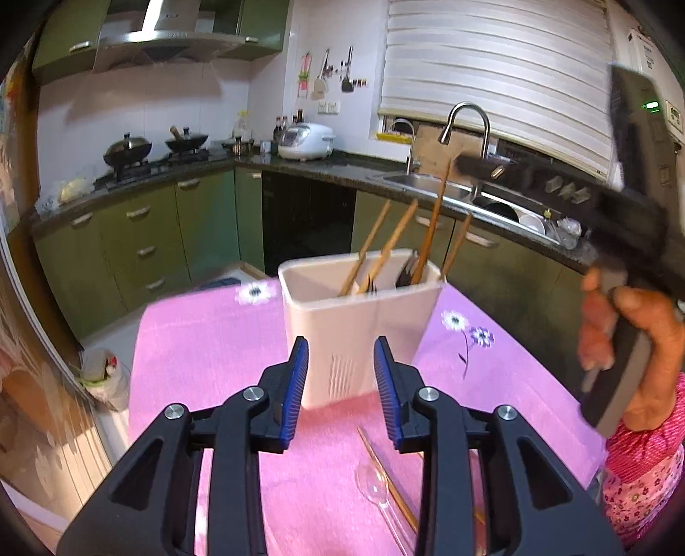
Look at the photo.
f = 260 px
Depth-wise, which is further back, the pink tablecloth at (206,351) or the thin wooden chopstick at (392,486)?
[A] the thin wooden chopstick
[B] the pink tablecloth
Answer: [B] the pink tablecloth
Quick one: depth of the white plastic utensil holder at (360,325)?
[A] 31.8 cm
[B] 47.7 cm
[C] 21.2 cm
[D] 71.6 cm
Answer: [C] 21.2 cm
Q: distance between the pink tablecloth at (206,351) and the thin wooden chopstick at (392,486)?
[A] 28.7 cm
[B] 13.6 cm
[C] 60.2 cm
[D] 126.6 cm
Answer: [A] 28.7 cm
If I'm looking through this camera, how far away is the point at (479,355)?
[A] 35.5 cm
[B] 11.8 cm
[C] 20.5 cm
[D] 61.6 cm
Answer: [A] 35.5 cm
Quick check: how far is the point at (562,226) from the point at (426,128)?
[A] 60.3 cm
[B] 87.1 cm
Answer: [B] 87.1 cm
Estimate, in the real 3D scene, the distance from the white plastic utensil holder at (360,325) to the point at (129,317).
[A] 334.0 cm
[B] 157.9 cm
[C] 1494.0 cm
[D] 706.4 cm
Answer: [B] 157.9 cm
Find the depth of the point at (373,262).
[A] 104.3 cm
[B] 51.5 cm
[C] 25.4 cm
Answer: [C] 25.4 cm
